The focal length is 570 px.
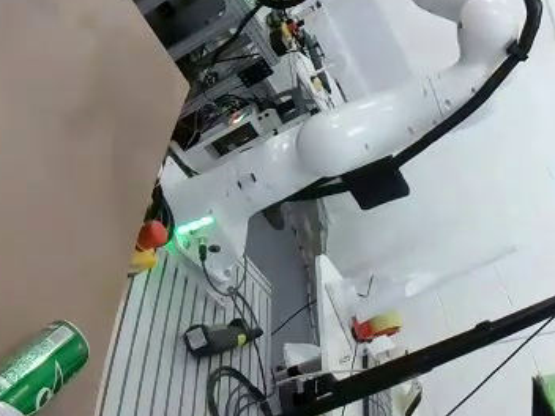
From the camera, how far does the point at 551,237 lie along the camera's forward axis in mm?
3133

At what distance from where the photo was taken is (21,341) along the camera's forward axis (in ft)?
1.61

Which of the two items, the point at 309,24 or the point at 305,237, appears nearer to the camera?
the point at 309,24

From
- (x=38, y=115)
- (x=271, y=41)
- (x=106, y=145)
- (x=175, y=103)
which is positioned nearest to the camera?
(x=38, y=115)

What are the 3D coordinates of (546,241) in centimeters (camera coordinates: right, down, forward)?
(160.2, 18.5, 313.2)

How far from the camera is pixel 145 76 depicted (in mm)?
1009

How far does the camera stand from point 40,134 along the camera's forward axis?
0.66m

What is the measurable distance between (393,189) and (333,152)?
2.81 m

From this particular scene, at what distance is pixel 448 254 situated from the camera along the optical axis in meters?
3.60

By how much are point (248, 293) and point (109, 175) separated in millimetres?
581

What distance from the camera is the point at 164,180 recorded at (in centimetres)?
111.7

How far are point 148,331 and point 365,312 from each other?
641mm

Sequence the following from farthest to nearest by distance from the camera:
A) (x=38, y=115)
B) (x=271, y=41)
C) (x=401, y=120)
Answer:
(x=271, y=41)
(x=401, y=120)
(x=38, y=115)

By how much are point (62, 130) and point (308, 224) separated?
3997 mm

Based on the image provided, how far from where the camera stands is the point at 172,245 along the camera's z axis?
1.06 metres

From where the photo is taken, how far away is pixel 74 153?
711 mm

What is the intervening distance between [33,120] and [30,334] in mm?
277

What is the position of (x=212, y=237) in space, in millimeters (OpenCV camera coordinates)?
(-127, 54, 1090)

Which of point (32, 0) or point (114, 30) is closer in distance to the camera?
point (32, 0)

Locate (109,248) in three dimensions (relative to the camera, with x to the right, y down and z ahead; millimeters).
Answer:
(-211, 47, 691)

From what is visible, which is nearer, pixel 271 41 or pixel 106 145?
pixel 106 145

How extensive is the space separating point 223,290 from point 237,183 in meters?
0.23

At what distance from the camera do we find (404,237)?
399.8 cm
